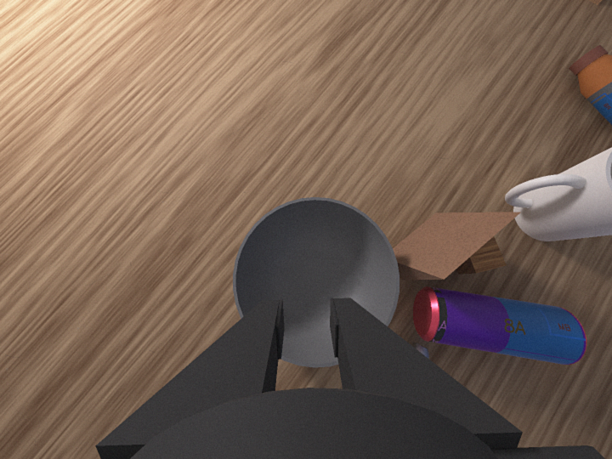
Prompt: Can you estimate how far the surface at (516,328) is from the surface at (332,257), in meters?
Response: 0.179

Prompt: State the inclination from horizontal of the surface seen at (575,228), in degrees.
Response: 86

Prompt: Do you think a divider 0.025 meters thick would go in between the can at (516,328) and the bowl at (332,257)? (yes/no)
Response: yes

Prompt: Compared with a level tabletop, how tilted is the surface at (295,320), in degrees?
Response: 40

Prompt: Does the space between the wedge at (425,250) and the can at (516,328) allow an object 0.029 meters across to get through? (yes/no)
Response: no

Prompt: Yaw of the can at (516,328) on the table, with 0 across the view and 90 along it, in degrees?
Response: 9

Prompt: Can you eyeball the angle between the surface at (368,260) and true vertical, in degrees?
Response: 39

